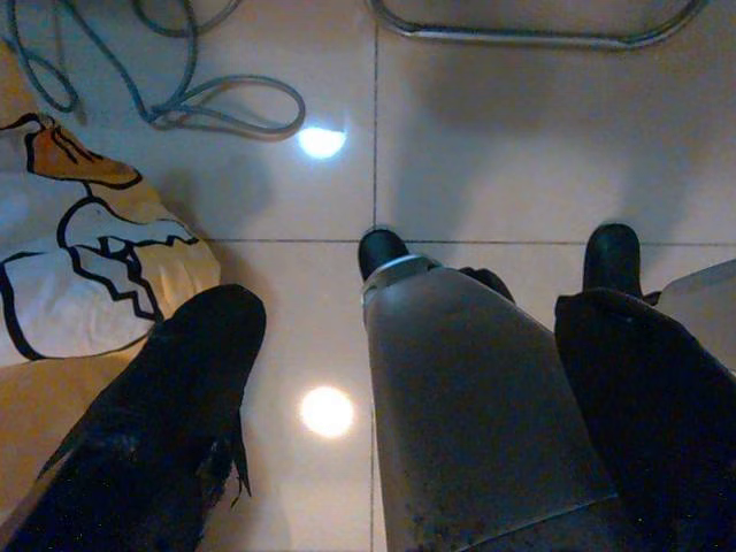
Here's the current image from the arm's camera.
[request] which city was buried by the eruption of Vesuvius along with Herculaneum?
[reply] Pompeii
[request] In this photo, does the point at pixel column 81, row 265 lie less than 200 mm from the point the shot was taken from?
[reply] no
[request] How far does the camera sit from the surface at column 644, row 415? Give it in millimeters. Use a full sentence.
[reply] The surface at column 644, row 415 appears at a camera distance of 71 mm.
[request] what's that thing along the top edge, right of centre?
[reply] a curved metal bar
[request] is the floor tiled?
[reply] Yes, it's covered in pale tiles with thin dark joints.
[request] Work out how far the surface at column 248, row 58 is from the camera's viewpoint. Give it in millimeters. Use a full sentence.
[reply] Along the camera's viewing axis, the surface at column 248, row 58 is 565 mm out.
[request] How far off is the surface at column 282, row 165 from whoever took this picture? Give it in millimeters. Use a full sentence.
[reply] The surface at column 282, row 165 has a depth from the camera of 584 mm.
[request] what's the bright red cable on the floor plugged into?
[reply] The cable on the floor is a dull grey-blue, not bright red, and no plug is visible.
